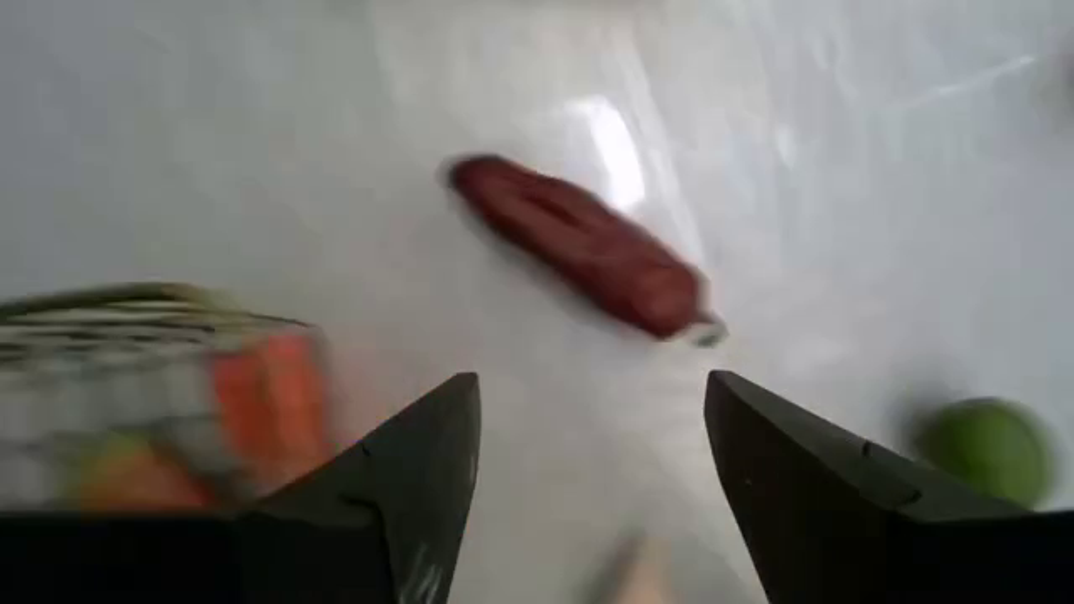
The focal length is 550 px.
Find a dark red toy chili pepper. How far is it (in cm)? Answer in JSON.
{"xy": [549, 217], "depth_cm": 23.5}
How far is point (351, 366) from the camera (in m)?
0.259
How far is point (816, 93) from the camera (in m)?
0.259
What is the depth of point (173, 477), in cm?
23.4
